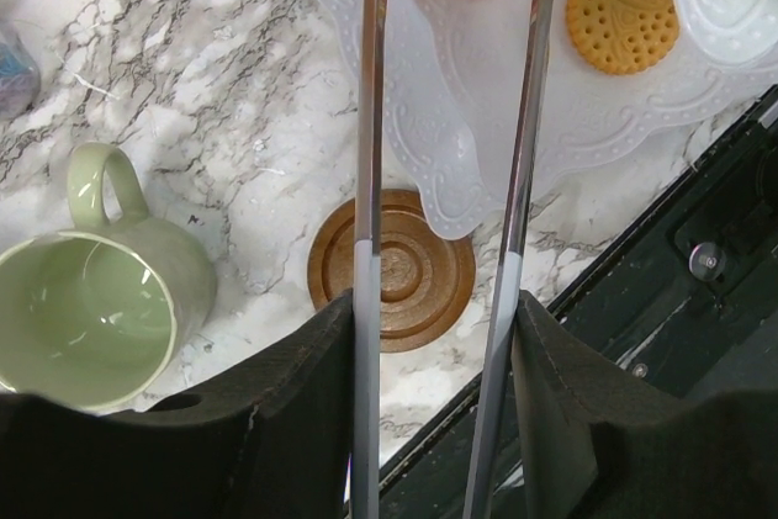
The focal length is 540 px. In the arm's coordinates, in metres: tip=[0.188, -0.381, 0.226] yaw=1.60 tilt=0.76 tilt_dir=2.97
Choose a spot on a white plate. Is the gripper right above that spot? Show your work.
White plate: at (757, 6)
Going straight down, the gripper lands at: (392, 222)
Gap right in the image ≈ 0.050 m
Gap up in the image ≈ 0.066 m
Image right, in the arm's axes = (cos(yaw), sin(yaw)) = (cos(1.60), sin(1.60)) = (-0.029, 1.000)
Image up, in the arm's axes = (-sin(yaw), cos(yaw)) = (-1.000, -0.029)
Move = gap right × image right + gap up × image up = 0.050 × (-0.029, 1.000) + 0.066 × (-1.000, -0.029) = (-0.067, 0.048) m
New position = tip + move = (0.188, -0.381) + (-0.067, 0.048) = (0.121, -0.333) m
Distance to move = √((-0.067)² + 0.048²) = 0.082 m
Lined up (within 0.02 m)? 0.082 ≥ 0.02, so no
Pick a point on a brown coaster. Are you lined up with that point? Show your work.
Brown coaster: at (427, 263)
Going straight down, the gripper lands at: (392, 222)
Gap right in the image ≈ 0.022 m
Gap up in the image ≈ -0.028 m
Image right, in the arm's axes = (cos(yaw), sin(yaw)) = (cos(1.60), sin(1.60)) = (-0.029, 1.000)
Image up, in the arm's axes = (-sin(yaw), cos(yaw)) = (-1.000, -0.029)
Move = gap right × image right + gap up × image up = 0.022 × (-0.029, 1.000) + (-0.028) × (-1.000, -0.029) = (0.027, 0.023) m
New position = tip + move = (0.188, -0.381) + (0.027, 0.023) = (0.215, -0.358) m
Distance to move = √(0.027² + 0.023²) = 0.035 m
Lined up (within 0.02 m)? 0.035 ≥ 0.02, so no
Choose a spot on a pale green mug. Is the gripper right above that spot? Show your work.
Pale green mug: at (94, 298)
Going straight down, the gripper lands at: (392, 222)
Gap right in the image ≈ -0.177 m
Gap up in the image ≈ -0.041 m
Image right, in the arm's axes = (cos(yaw), sin(yaw)) = (cos(1.60), sin(1.60)) = (-0.029, 1.000)
Image up, in the arm's axes = (-sin(yaw), cos(yaw)) = (-1.000, -0.029)
Move = gap right × image right + gap up × image up = -0.177 × (-0.029, 1.000) + (-0.041) × (-1.000, -0.029) = (0.046, -0.176) m
New position = tip + move = (0.188, -0.381) + (0.046, -0.176) = (0.234, -0.557) m
Distance to move = √(0.046² + (-0.176)²) = 0.182 m
Lined up (within 0.02 m)? 0.182 ≥ 0.02, so no
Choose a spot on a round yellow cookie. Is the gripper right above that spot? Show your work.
Round yellow cookie: at (623, 27)
Going straight down, the gripper lands at: (392, 222)
Gap right in the image ≈ 0.086 m
Gap up in the image ≈ 0.092 m
Image right, in the arm's axes = (cos(yaw), sin(yaw)) = (cos(1.60), sin(1.60)) = (-0.029, 1.000)
Image up, in the arm's axes = (-sin(yaw), cos(yaw)) = (-1.000, -0.029)
Move = gap right × image right + gap up × image up = 0.086 × (-0.029, 1.000) + 0.092 × (-1.000, -0.029) = (-0.094, 0.083) m
New position = tip + move = (0.188, -0.381) + (-0.094, 0.083) = (0.094, -0.298) m
Distance to move = √((-0.094)² + 0.083²) = 0.125 m
Lined up (within 0.02 m)? 0.125 ≥ 0.02, so no
